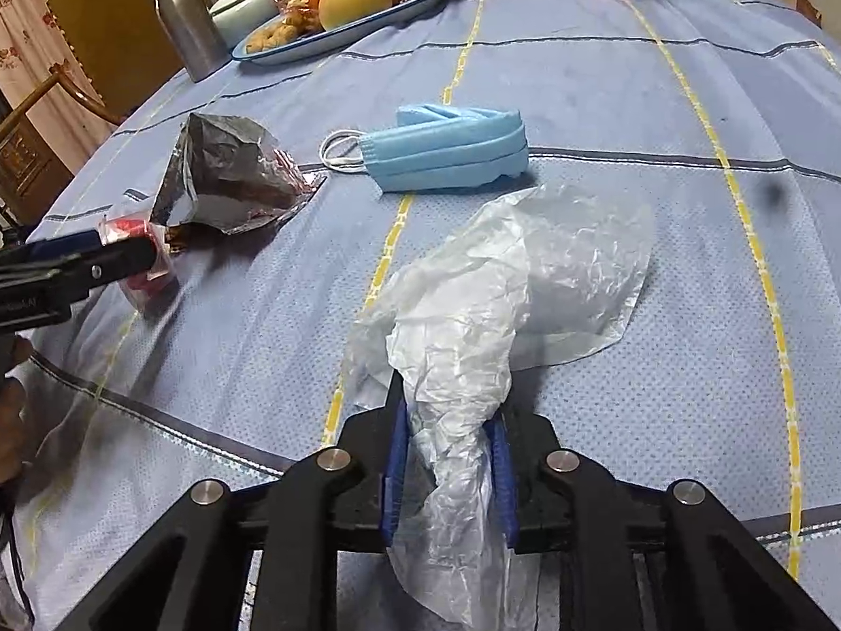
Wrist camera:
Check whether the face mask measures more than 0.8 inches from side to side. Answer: yes
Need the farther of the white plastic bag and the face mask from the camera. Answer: the face mask
